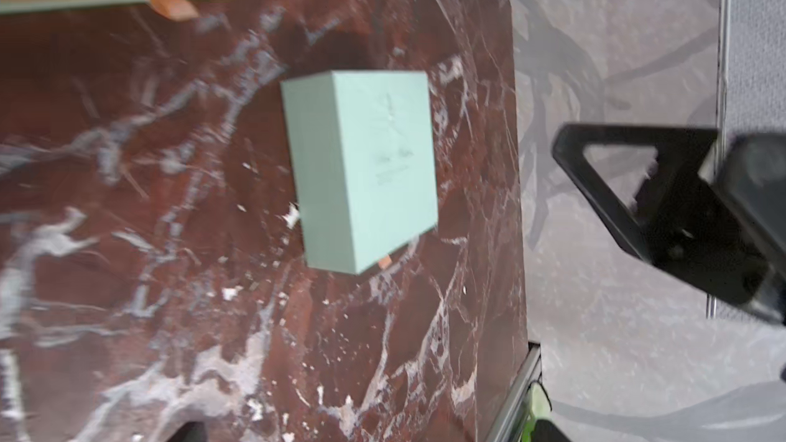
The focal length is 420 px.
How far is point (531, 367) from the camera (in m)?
0.614
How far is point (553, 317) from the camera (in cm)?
62.7
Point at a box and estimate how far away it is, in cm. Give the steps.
Position in the image: (358, 117)
Edge pixels: (353, 71), (377, 261)
Span in pixels = √((377 - 353)² + (261 - 71)²) = 192 px
Physical span ≈ 9.1 cm
Depth = focal length × physical span / span in pixels = 420 × 9.1 / 192 = 19.9 cm
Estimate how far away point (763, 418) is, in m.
0.508
